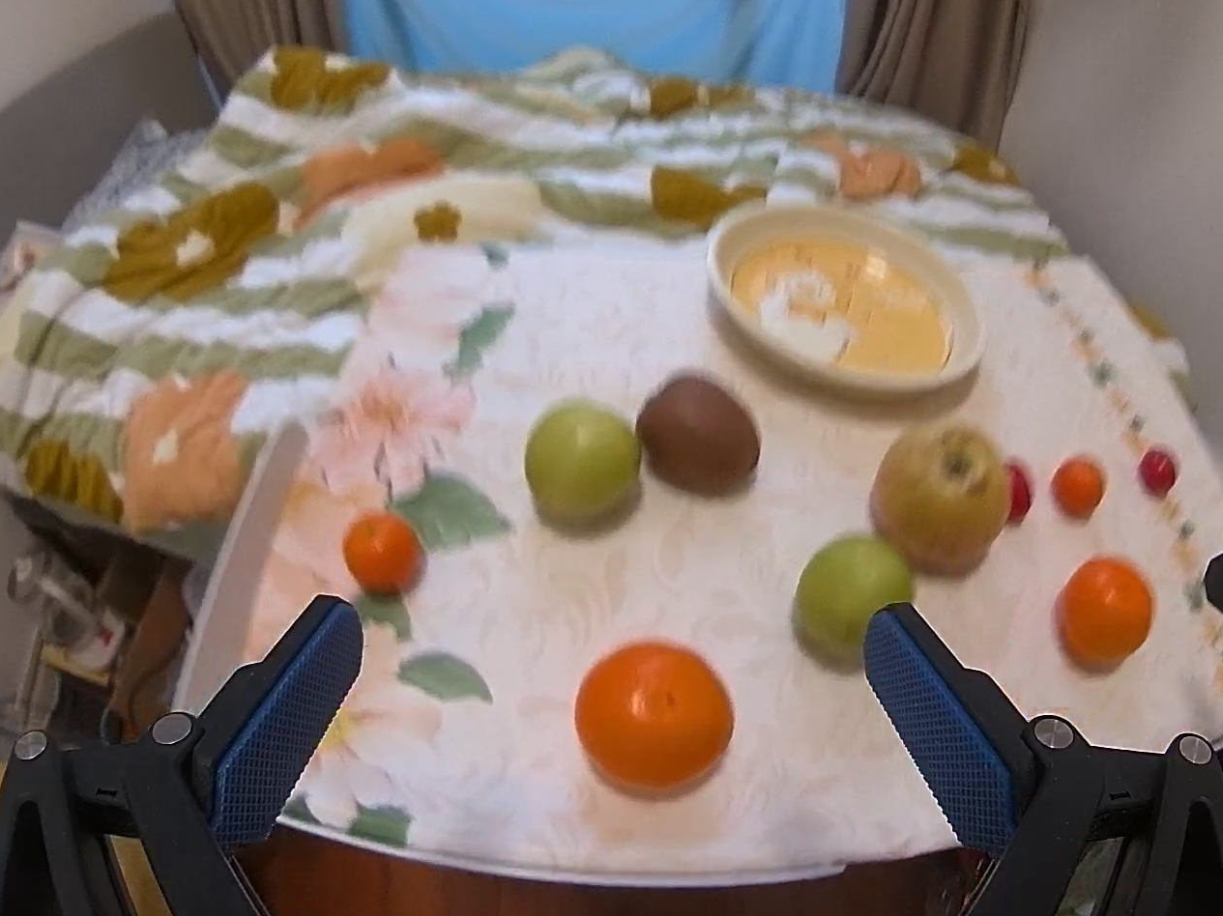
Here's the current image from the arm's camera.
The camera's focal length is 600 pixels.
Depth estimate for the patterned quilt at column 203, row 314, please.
27.1 in.
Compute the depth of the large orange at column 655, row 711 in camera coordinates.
7.4 in.
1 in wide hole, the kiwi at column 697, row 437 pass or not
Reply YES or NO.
NO.
